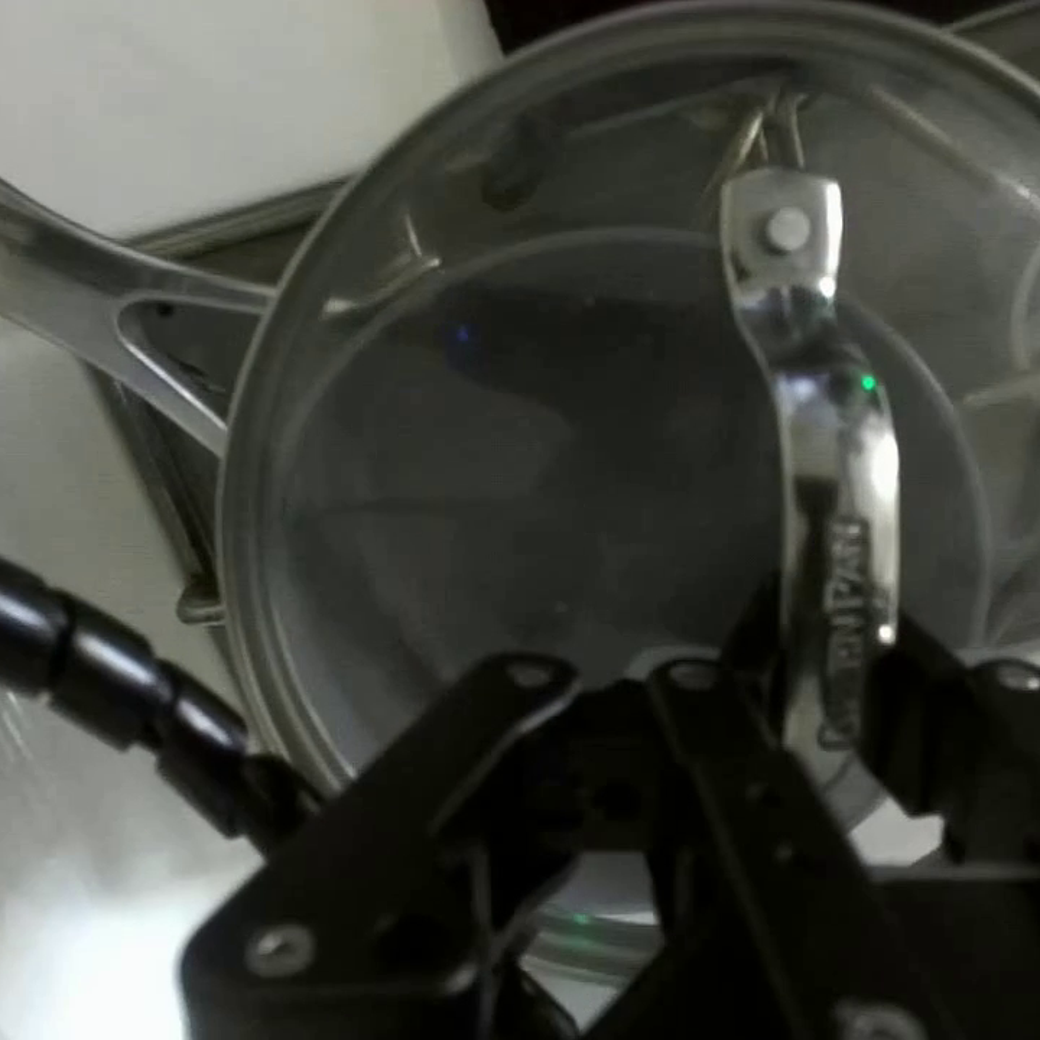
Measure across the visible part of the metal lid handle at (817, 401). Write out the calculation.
Actual size ≈ 7.6 cm
Edges: (779, 164), (863, 686)
Apparent size = √((863 − 779)² + (686 − 164)²) = 529 px
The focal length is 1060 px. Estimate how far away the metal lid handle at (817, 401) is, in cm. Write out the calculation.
Distance = focal length × actual size ÷ apparent size = 1060 × 7.6 ÷ 529 = 15.2 cm
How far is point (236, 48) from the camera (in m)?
0.311
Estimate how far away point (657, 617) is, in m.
0.188
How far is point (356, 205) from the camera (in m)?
0.167
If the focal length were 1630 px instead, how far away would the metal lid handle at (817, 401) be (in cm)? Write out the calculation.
Distance = focal length × actual size ÷ apparent size = 1630 × 7.6 ÷ 529 = 23.4 cm
